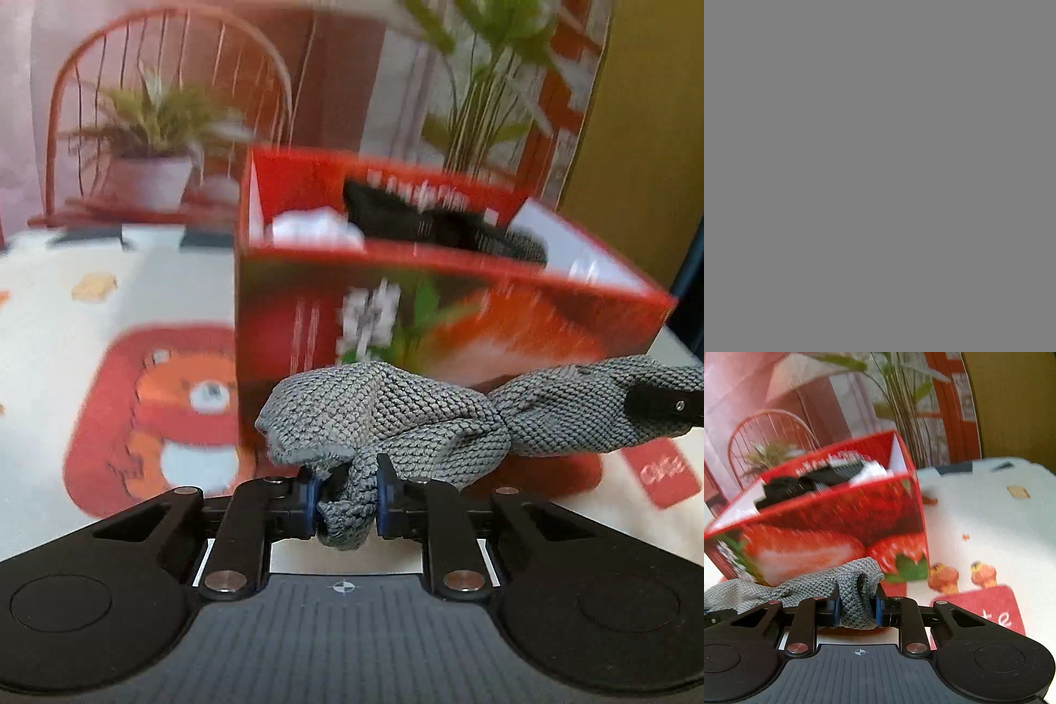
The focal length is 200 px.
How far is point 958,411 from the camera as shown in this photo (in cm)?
50.3

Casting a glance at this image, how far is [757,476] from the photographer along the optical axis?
0.685 m

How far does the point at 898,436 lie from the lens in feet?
0.983

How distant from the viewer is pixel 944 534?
284mm

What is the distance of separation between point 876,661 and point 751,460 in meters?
0.828

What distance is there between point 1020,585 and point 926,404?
53.6 centimetres

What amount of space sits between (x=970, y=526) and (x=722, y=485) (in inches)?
38.41

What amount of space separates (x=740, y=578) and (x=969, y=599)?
312mm

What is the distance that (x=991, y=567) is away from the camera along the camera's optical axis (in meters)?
0.214

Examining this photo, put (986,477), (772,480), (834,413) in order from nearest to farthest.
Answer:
(772,480), (986,477), (834,413)

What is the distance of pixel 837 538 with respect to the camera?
0.632 feet

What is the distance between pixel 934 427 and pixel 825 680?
63.9 cm

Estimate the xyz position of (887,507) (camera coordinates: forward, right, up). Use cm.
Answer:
(17.1, 0.7, 1.7)

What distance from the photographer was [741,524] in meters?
0.186

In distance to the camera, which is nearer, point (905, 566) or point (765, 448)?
point (905, 566)

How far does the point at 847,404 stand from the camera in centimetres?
52.5

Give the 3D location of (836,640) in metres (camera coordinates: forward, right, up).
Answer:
(0.183, -0.044, -0.117)

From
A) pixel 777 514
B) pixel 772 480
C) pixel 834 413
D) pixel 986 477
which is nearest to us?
pixel 777 514

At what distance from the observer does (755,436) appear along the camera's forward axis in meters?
0.579

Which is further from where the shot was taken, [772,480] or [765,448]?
[765,448]

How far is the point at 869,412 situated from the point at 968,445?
0.323m

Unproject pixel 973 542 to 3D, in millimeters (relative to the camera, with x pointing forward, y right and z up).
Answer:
(255, 128, -18)

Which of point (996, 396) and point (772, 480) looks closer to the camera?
point (772, 480)
